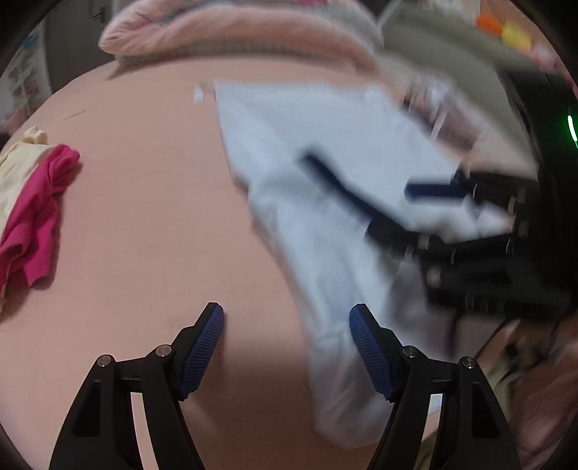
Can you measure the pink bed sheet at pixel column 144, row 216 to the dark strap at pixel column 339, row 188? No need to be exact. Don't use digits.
Six inches.
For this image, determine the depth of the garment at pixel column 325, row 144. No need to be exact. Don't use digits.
Eight inches.
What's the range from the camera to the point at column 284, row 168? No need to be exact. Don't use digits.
Seven inches.
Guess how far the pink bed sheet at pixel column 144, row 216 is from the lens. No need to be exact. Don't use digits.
Six inches.
